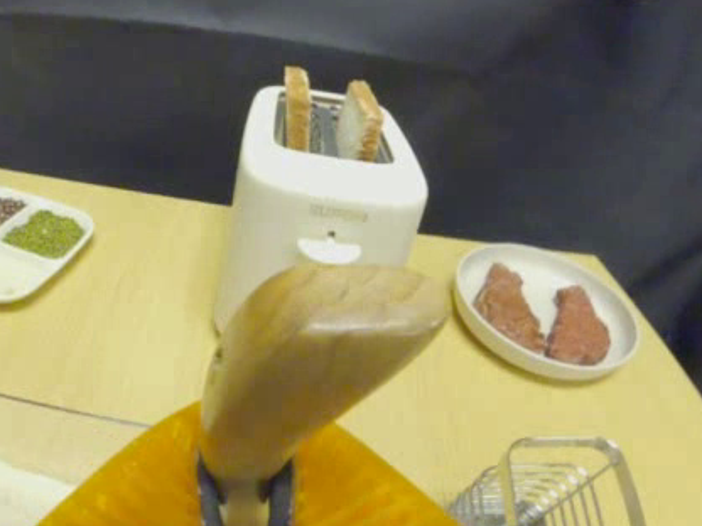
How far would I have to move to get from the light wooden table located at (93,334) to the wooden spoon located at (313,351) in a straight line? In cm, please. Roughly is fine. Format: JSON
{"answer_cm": 33}
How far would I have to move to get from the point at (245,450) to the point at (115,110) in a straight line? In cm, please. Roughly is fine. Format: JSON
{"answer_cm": 59}
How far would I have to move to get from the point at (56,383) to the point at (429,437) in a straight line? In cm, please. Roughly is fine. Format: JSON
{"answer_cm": 25}
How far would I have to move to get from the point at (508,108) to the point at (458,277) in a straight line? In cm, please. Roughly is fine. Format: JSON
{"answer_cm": 30}
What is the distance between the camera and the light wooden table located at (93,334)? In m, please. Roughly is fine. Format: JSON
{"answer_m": 0.36}
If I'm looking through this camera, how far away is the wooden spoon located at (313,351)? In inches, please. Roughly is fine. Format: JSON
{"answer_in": 3}
